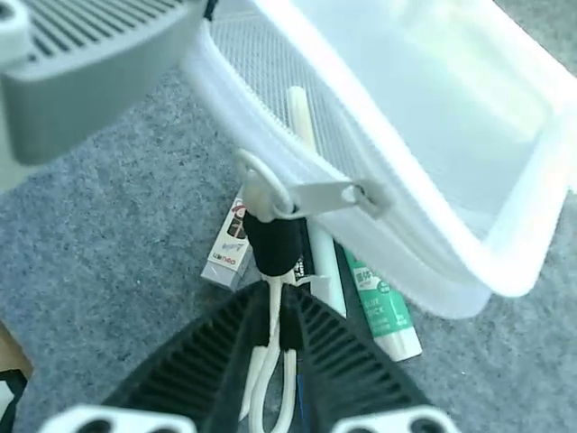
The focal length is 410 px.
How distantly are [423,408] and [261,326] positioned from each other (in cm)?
5.4

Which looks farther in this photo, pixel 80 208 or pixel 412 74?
pixel 412 74

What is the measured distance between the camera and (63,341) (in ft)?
0.636

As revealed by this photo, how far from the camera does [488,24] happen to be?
10.16 inches

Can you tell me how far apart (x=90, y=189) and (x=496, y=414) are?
0.231 m

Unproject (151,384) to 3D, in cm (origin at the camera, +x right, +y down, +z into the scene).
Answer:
(-3.0, 3.4, 8.4)

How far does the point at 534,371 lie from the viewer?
0.643ft

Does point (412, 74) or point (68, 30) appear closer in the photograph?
point (68, 30)

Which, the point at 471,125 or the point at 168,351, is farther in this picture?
the point at 471,125

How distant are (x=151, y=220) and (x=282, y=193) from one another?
0.413 ft

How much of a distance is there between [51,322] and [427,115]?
0.743ft

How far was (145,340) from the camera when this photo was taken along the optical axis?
0.196 m

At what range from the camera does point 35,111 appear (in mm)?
63

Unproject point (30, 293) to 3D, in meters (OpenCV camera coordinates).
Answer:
(-0.132, 0.038, 0.200)

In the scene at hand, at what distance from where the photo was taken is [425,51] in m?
0.251

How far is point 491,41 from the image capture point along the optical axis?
25.4 cm

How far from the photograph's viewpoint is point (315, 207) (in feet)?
0.359

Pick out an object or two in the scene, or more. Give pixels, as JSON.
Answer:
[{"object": "white cord", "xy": [260, 383]}]
